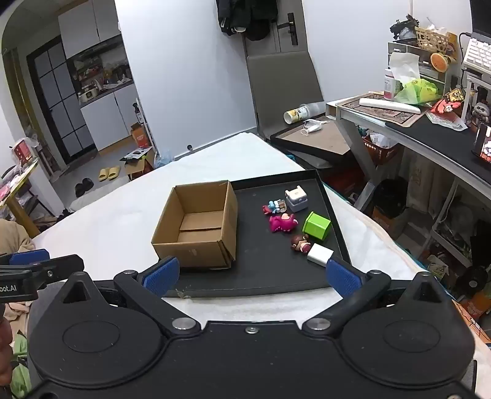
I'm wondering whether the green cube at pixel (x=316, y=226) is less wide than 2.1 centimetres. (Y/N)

N

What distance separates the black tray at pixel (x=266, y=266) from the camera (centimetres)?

47.4 centimetres

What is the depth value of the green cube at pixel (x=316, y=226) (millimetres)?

476 millimetres

